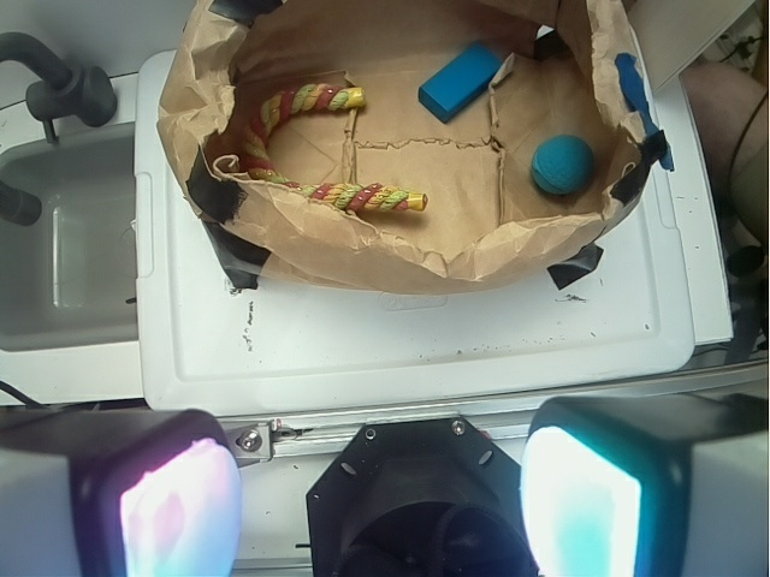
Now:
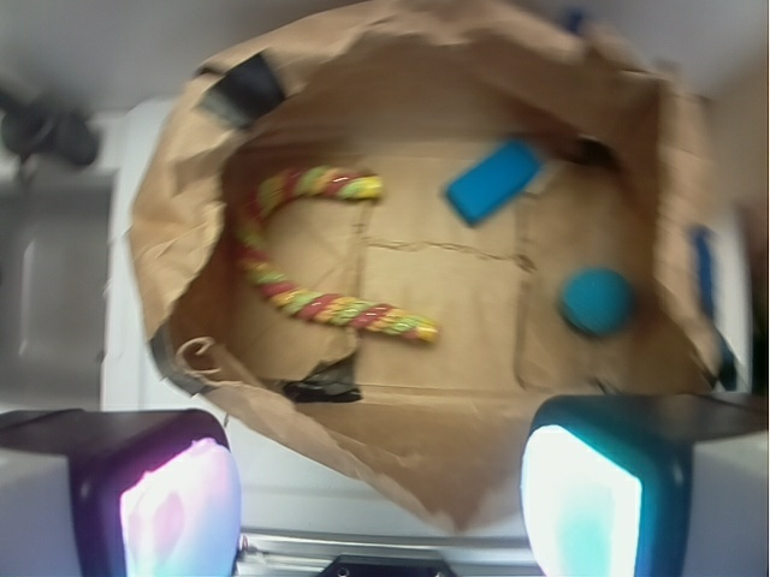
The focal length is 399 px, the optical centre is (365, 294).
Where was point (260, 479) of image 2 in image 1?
[287, 360]
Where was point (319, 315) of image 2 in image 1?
[323, 200]
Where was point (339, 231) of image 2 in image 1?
[333, 139]
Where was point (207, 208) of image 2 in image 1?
[223, 89]
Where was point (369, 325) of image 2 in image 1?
[366, 202]
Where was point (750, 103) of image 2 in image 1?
out of view
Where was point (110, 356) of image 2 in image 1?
[141, 278]
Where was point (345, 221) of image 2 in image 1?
[337, 130]
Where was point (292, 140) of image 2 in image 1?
[284, 69]
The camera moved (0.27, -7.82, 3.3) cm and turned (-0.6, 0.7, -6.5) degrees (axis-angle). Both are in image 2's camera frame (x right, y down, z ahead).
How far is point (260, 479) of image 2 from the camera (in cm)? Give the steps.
In image 1: (287, 360)
Lens distortion: small
Without the rotation = (287, 360) rotated by (0.6, -0.7, 6.5) degrees = (275, 346)
Shift in y = 346 - 479 = -133 px
Pixels from centre = 346 - 294 = 52 px
Depth = (focal length * move down - pixels from centre * move ahead) / shift = (399 * (-7.82) - 52 * 3.3) / (-133) = (-3120.18 - 171.6) / (-133) = -3291.78 / (-133) = 24.8 cm
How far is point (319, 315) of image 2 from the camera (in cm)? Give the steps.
In image 1: (323, 200)
Lens distortion: small
Without the rotation = (323, 200) rotated by (0.6, -0.7, 6.5) degrees = (329, 191)
Shift in y = 191 - 315 = -124 px
Pixels from centre = 191 - 294 = -103 px
Depth = (focal length * move down - pixels from centre * move ahead) / shift = (399 * (-7.82) - (-103) * 3.3) / (-124) = (-3120.18 - (-339.9)) / (-124) = -2780.28 / (-124) = 22.4 cm
